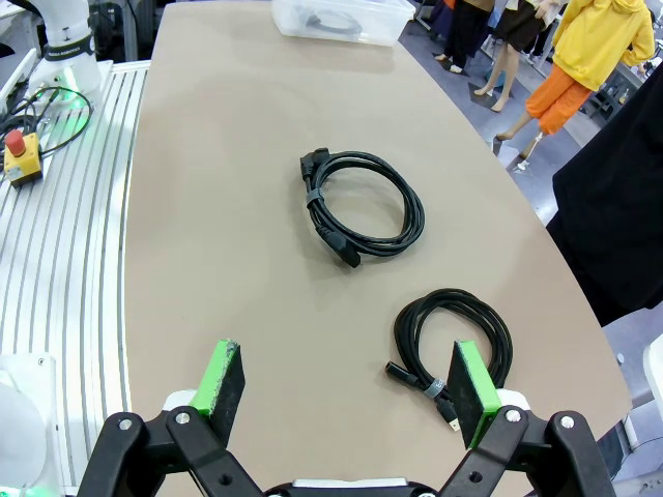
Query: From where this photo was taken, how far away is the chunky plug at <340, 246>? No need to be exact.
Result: 388mm
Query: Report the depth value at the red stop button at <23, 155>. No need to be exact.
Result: 509mm
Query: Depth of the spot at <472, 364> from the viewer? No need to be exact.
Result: 114mm
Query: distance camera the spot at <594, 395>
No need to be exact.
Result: 384mm
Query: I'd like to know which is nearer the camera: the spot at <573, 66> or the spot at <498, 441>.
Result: the spot at <498, 441>
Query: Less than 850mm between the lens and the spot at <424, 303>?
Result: yes
